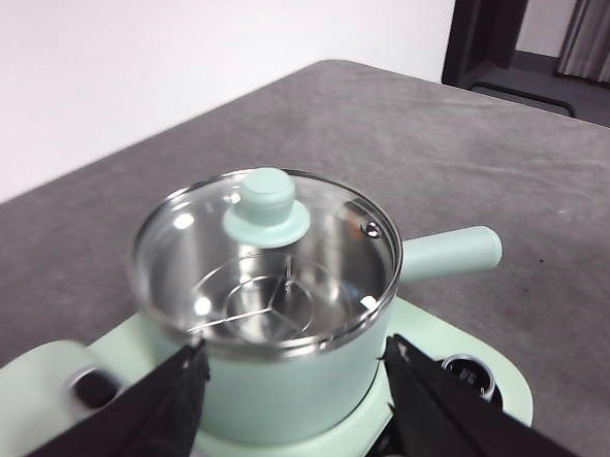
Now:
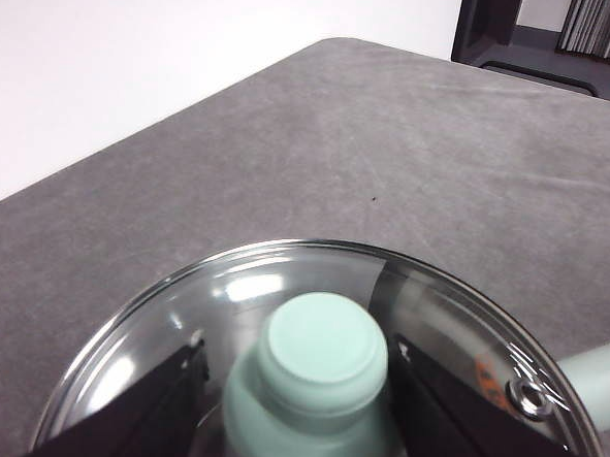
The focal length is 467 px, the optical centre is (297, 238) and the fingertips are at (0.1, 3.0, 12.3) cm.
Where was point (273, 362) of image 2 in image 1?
[245, 189]
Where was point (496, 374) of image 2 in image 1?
[357, 223]
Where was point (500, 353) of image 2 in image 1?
[360, 214]
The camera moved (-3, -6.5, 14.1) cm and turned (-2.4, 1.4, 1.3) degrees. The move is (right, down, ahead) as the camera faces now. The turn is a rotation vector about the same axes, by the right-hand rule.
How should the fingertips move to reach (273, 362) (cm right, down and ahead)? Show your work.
In image 1: (245, 189)
Lens distortion: small
Without the rotation = (245, 189) rotated by (2.4, -1.4, -1.3) degrees = (232, 170)
Parallax in y = 170 − 362 = -192 px
Pixels from centre = 170 − 238 = -68 px
Depth = (focal length × move down − pixels from centre × move ahead) ÷ parallax = (467 × (-6.5) − (-68) × 14.1) ÷ (-192) = (-3035.5 − (-958.8)) ÷ (-192) = -2076.7 ÷ (-192) = 10.8 cm
Right of the camera = (x − centre x) × depth ÷ focal length = (273 − 297) × 10.8 ÷ 467 = -0.6 cm
Down from the camera = (y − centre y) × depth ÷ focal length = (362 − 238) × 10.8 ÷ 467 = 2.9 cm
From the fingertips = (right, down, depth) − fingertips = (-0.6, 2.9, 10.8) − (0.1, 3.0, 12.3) = (-0.7, -0.1, -1.5) cm
Is that point where the fingertips would close? yes
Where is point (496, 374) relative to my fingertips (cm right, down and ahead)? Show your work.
In image 1: (357, 223)
Lens distortion: small
Without the rotation = (357, 223) rotated by (2.4, -1.4, -1.3) degrees = (345, 202)
Parallax in y = 202 − 374 = -172 px
Pixels from centre = 202 − 238 = -36 px
Depth = (focal length × move down − pixels from centre × move ahead) ÷ parallax = (467 × (-6.5) − (-36) × 14.1) ÷ (-172) = (-3035.5 − (-507.6)) ÷ (-172) = -2527.9 ÷ (-172) = 14.7 cm
Right of the camera = (x − centre x) × depth ÷ focal length = (496 − 297) × 14.7 ÷ 467 = 6.3 cm
Down from the camera = (y − centre y) × depth ÷ focal length = (374 − 238) × 14.7 ÷ 467 = 4.3 cm
From the fingertips = (right, down, depth) − fingertips = (6.3, 4.3, 14.7) − (0.1, 3.0, 12.3) = (6.2, 1.3, 2.4) cm
Is that point where the fingertips would close? no
